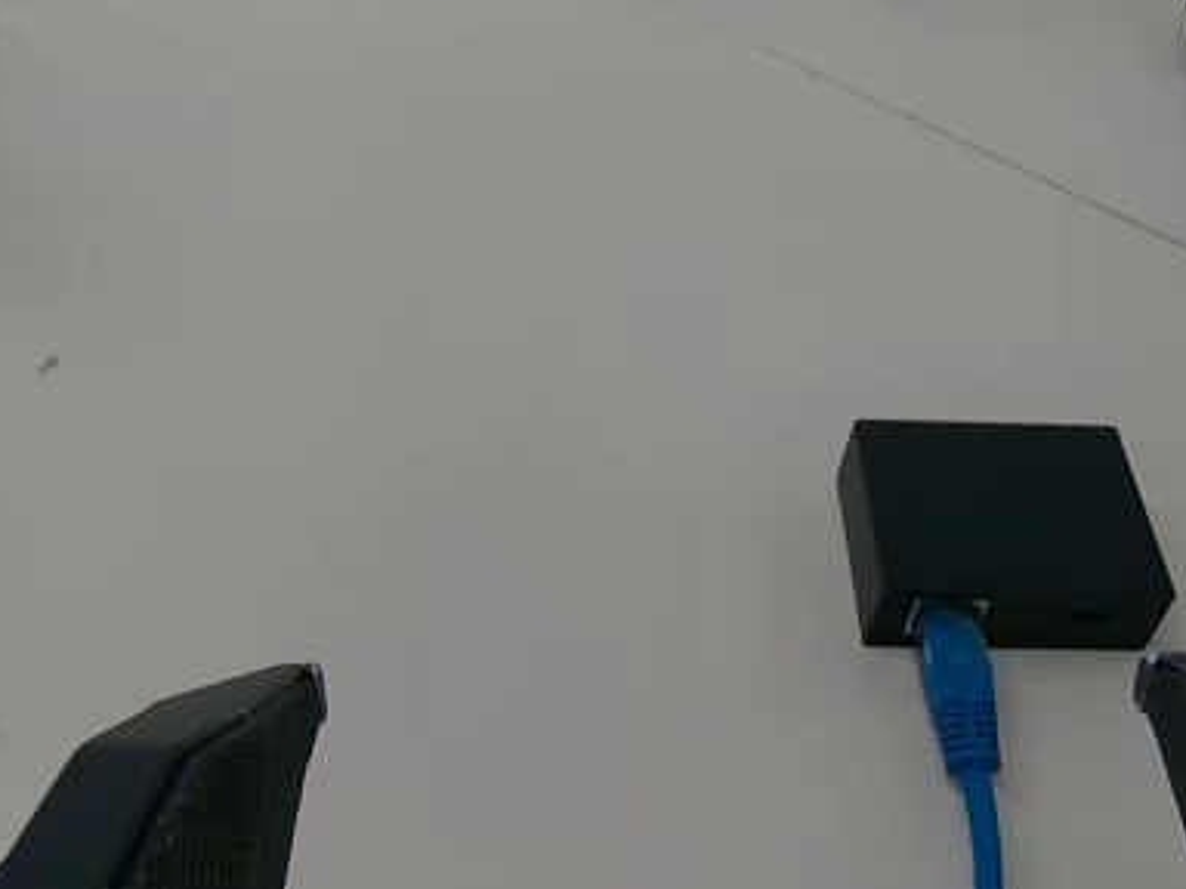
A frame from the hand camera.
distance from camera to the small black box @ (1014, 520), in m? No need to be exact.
0.23

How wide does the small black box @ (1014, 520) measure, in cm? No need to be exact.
6

